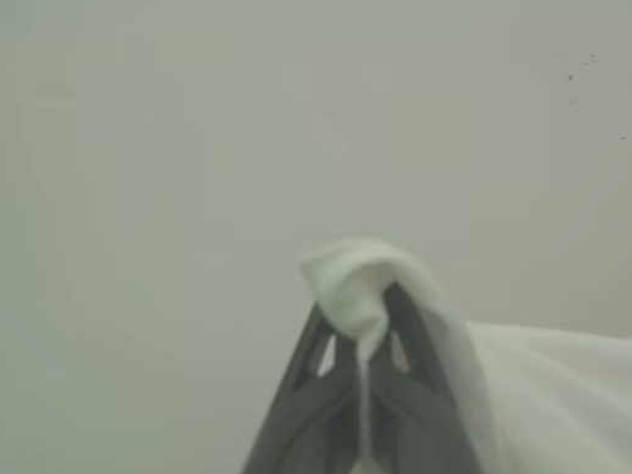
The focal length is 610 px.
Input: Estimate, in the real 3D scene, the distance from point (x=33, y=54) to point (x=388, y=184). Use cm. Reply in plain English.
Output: That's roughly 24.2 centimetres.
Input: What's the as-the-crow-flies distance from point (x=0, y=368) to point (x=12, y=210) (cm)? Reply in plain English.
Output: About 10.5 centimetres apart.
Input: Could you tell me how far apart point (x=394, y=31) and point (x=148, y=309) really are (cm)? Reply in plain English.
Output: I get 24.0 centimetres.
